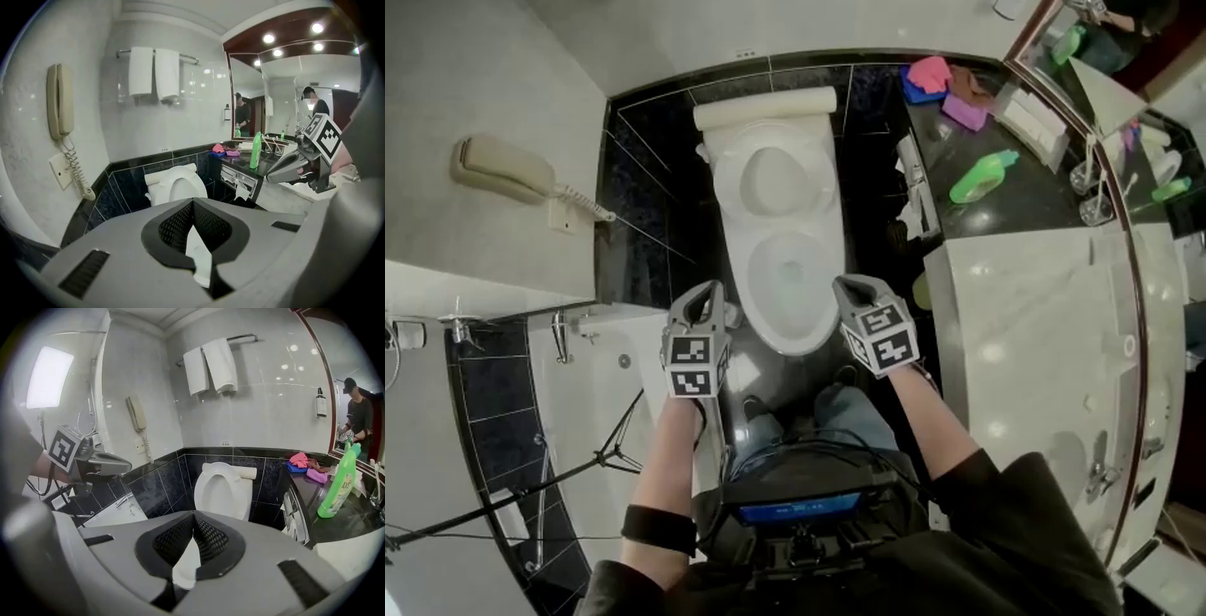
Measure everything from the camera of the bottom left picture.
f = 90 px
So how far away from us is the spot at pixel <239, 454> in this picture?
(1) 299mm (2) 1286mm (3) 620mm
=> 3
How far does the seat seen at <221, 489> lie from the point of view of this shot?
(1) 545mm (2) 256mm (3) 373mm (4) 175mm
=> 1
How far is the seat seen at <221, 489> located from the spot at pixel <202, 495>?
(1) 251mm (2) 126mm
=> 2
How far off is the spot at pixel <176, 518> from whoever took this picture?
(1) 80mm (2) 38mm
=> 1
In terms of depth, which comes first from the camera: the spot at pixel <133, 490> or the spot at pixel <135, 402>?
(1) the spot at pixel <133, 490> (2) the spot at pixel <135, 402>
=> 2
